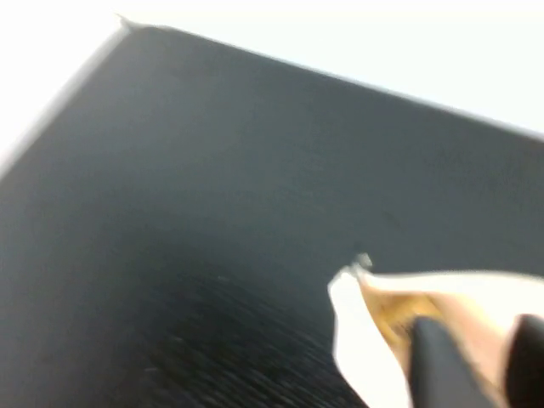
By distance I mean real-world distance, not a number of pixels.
- How much is the distance from the spot at pixel (199, 139) to the spot at pixel (316, 317)?
- ~211 millimetres
- How much is the distance from the spot at pixel (459, 363) to the spot at pixel (307, 87)?
- ~414 millimetres
- How much is the distance from the spot at pixel (402, 206) to the spot at pixel (49, 38)?
- ~493 millimetres
- Which has the larger depth value, the spot at pixel (199, 139) or the spot at pixel (402, 206)?
- The spot at pixel (199, 139)
- Out of the spot at pixel (49, 38) and the spot at pixel (307, 87), which is closer in?
- The spot at pixel (307, 87)
- Which one is more in the foreground, the spot at pixel (316, 317) or the spot at pixel (459, 363)?
- The spot at pixel (459, 363)
- Find the distance between the spot at pixel (396, 136) and the camera.
- ~425 millimetres
